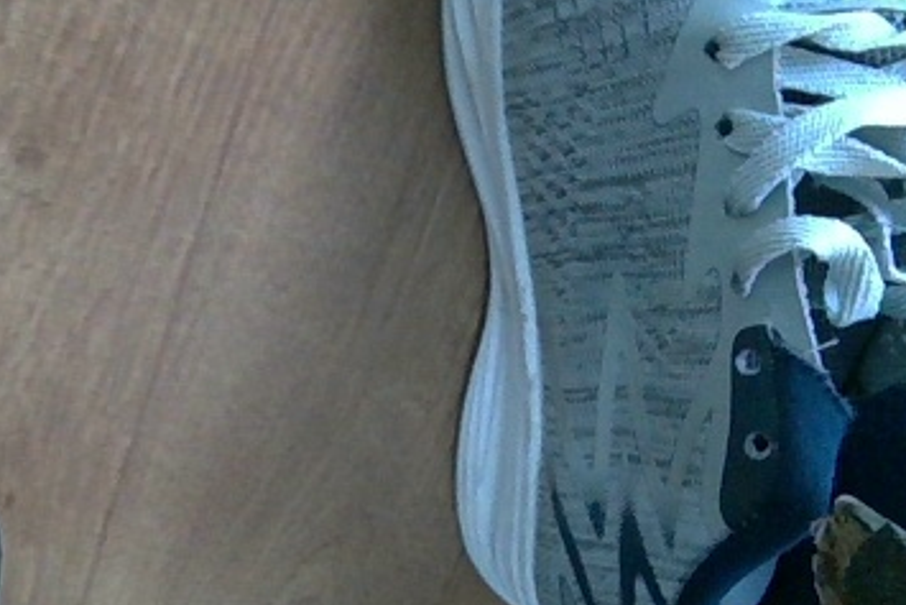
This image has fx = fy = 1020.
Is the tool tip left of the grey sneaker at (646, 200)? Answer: Yes.
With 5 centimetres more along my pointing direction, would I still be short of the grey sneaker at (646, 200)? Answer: Yes.
